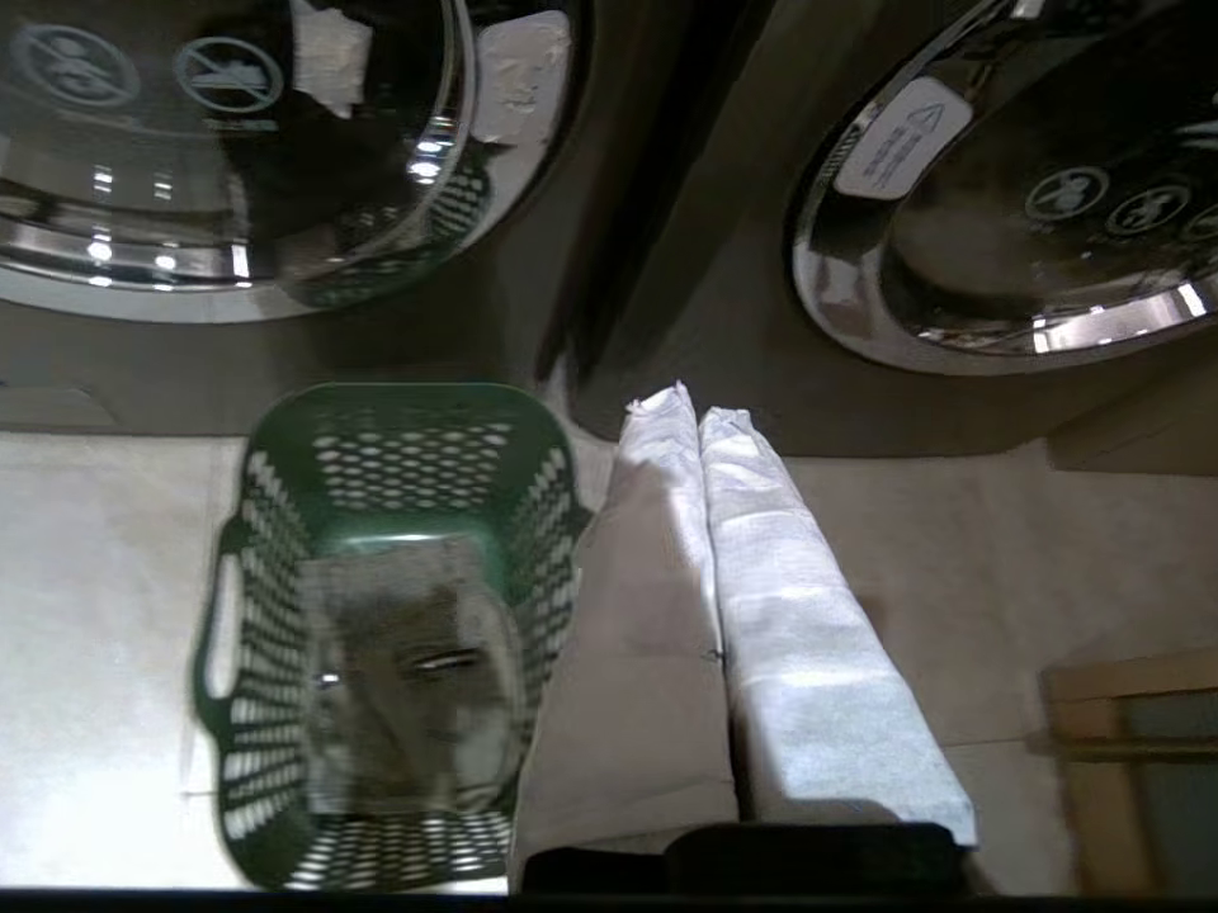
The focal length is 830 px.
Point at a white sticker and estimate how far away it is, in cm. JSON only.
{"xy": [920, 122], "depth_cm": 50.1}
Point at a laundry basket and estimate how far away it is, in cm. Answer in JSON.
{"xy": [385, 460], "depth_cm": 81.4}
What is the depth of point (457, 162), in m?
0.53
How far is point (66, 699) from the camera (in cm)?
82.1
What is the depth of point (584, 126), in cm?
53.4
